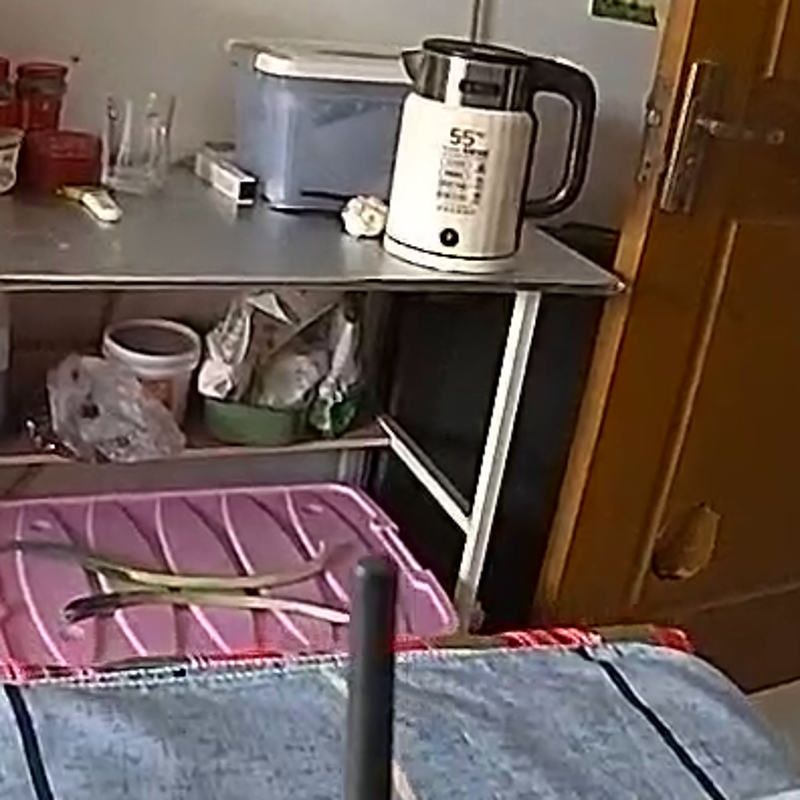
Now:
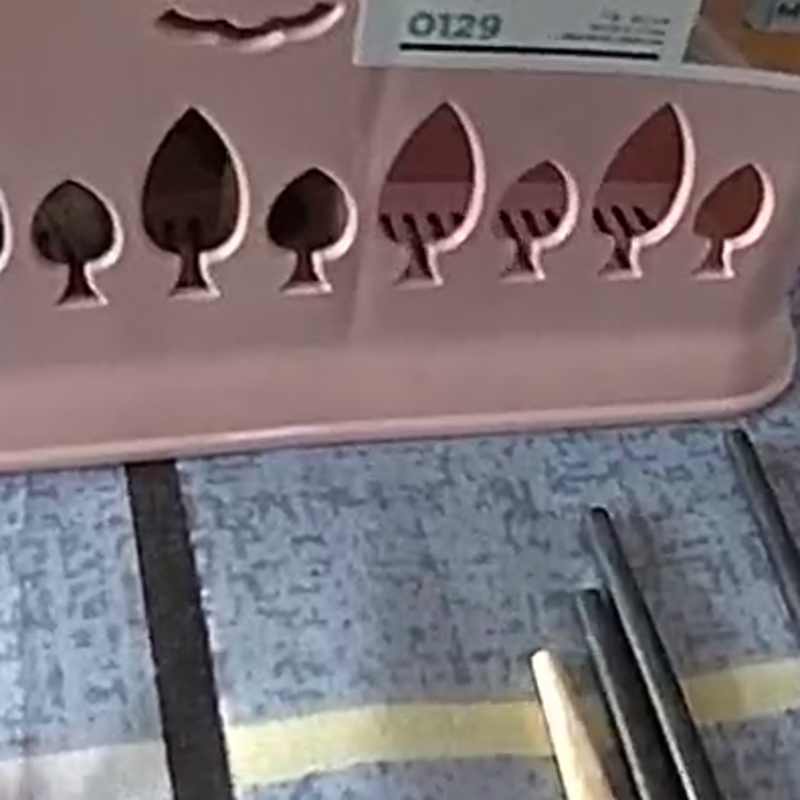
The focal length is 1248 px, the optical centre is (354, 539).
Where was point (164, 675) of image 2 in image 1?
out of view
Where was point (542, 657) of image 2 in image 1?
out of view
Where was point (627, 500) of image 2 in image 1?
out of view
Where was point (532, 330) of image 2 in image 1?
out of view
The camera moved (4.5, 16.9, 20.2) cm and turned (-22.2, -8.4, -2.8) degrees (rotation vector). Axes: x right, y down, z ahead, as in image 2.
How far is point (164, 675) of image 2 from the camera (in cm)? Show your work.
Match in image 1: out of view, so can't triangulate
Depth by eye ≈ 13.9 cm
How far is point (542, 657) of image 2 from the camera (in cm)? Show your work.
Match in image 1: out of view, so can't triangulate
Depth by eye ≈ 14.4 cm
